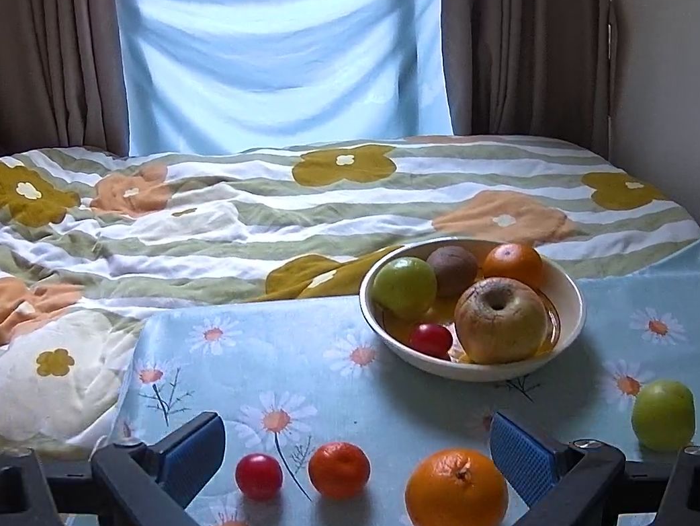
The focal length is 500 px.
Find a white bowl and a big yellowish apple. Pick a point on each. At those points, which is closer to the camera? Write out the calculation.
White bowl: at (560, 290), depth ≈ 43.7 cm
Big yellowish apple: at (500, 320), depth ≈ 34.7 cm
Comparison: 34.7 < 43.7
Answer: big yellowish apple
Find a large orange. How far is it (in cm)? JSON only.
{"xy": [456, 493], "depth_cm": 25.5}
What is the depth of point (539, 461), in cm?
11.1
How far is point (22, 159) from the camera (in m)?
1.169
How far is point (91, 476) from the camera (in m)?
0.087
